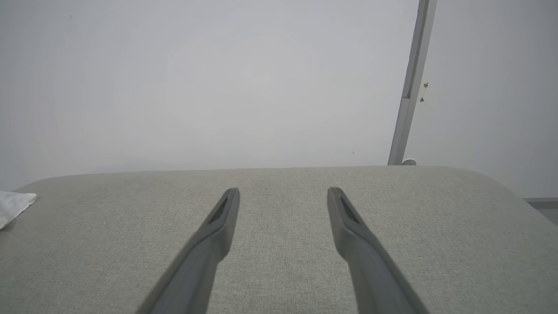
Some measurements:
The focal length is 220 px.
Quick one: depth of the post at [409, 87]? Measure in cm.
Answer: 52.1 centimeters
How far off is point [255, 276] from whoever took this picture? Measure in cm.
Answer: 23.8 centimeters
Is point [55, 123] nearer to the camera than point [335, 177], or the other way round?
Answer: point [335, 177]
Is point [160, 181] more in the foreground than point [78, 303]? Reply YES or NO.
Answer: NO
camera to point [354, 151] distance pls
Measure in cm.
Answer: 59.3 centimeters
